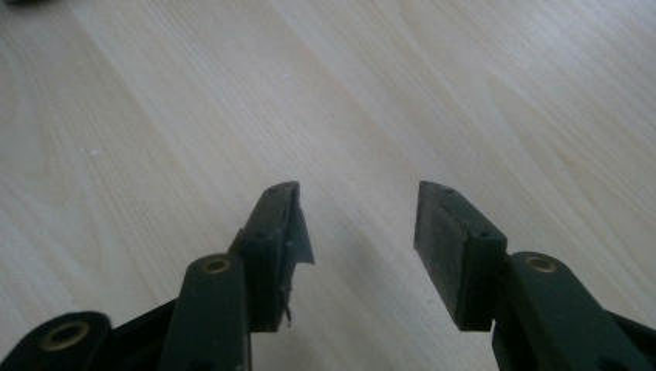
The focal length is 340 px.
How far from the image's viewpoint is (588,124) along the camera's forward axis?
0.165 m

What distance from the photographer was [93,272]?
131mm

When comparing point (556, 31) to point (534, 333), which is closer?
point (534, 333)

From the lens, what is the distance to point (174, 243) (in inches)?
5.37

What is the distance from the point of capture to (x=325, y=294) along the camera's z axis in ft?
0.447

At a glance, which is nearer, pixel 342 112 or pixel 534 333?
pixel 534 333

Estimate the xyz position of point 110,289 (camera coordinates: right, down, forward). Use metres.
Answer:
(-0.085, 0.041, 0.131)

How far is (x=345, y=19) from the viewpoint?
167 millimetres

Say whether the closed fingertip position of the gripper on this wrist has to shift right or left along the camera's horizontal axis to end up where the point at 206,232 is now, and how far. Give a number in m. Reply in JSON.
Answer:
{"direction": "left", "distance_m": 0.059}

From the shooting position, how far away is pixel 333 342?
13.2 centimetres

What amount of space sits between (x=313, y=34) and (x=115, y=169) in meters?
0.109

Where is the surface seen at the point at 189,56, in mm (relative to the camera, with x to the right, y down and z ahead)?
(-64, -60, 156)

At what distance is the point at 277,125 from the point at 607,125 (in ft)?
0.530

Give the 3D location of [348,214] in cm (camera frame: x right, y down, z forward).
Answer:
(0.9, 1.2, 14.5)

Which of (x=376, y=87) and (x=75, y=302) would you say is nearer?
(x=75, y=302)

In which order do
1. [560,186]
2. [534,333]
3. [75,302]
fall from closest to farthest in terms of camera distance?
[534,333] → [75,302] → [560,186]

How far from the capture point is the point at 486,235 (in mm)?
71

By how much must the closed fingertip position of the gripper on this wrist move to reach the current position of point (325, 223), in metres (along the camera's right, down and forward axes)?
(-0.010, 0.010, 0.031)

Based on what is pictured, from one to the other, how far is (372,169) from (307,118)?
0.123ft

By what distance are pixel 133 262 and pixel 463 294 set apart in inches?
4.85

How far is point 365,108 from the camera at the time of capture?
15.7 cm

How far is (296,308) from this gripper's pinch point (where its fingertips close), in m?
0.053

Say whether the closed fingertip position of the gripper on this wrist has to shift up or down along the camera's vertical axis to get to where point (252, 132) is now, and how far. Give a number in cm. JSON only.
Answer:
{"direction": "up", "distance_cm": 3.0}

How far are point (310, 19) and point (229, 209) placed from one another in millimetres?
101

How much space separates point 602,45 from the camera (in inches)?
6.94

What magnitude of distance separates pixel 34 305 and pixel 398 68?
18.2 cm

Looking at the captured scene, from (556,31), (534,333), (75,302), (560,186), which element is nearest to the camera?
(534,333)
